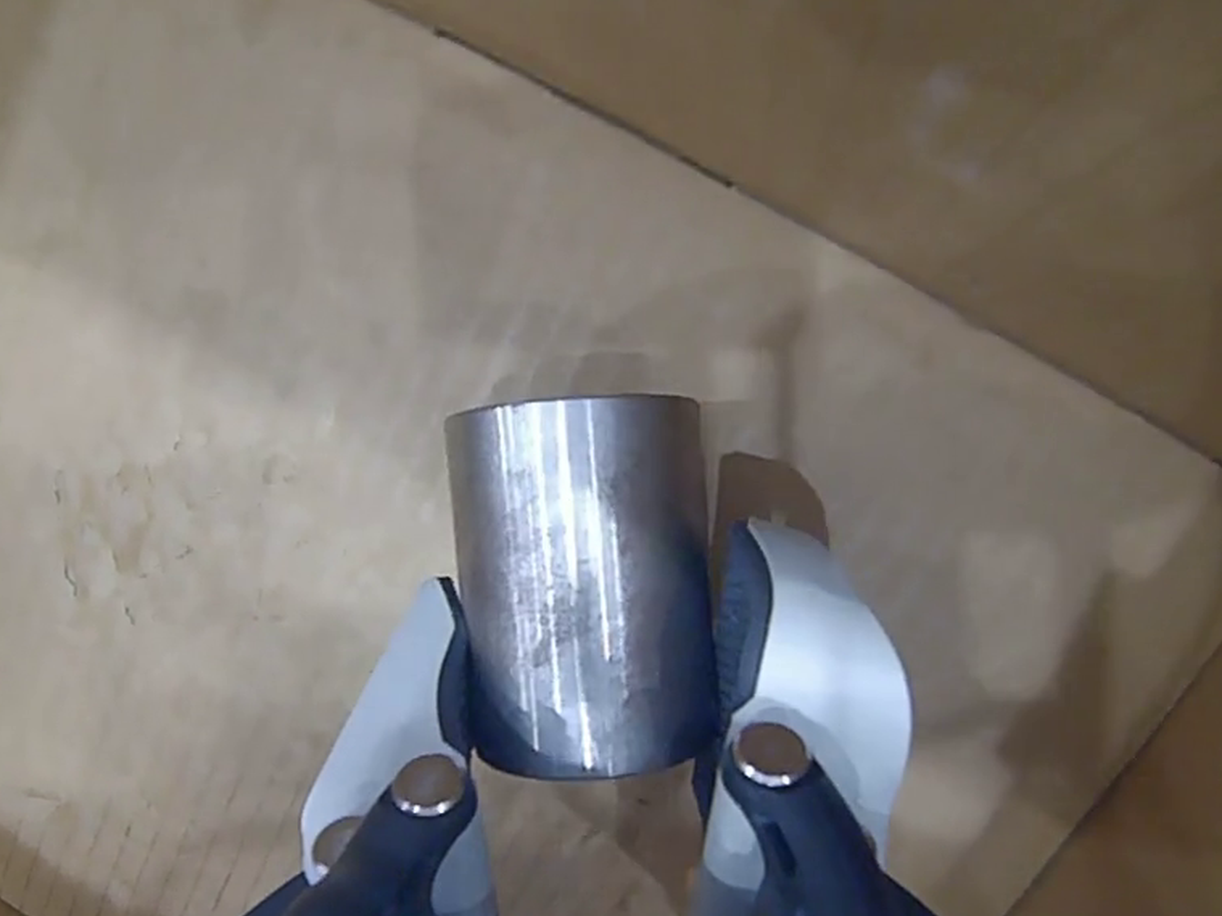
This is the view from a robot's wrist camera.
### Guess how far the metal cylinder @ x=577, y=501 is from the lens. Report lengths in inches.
4.1 inches or so.

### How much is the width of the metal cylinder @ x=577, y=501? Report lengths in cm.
Roughly 3.5 centimeters.

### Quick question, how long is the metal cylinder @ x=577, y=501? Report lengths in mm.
That's around 50 millimeters.

